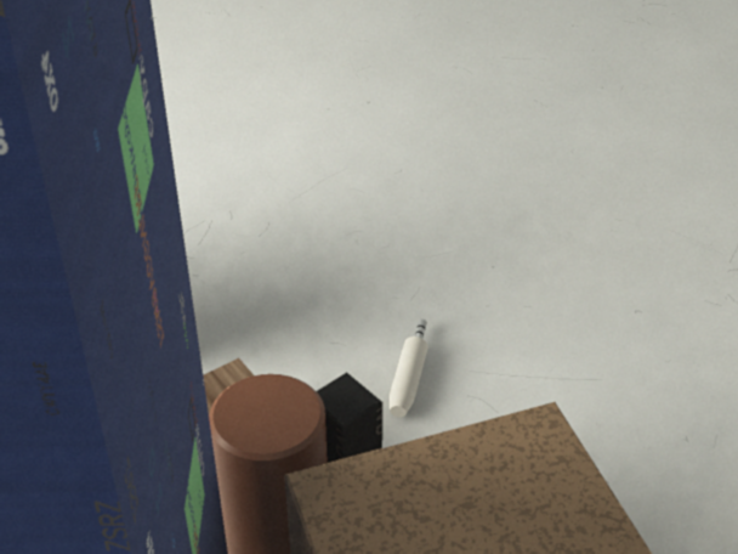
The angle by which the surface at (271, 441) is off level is 0 deg.
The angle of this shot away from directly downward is 49 deg.
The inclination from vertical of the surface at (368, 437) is 0 deg.
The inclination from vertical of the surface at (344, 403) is 90 deg.
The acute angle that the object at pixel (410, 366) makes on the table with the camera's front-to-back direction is 13 deg.
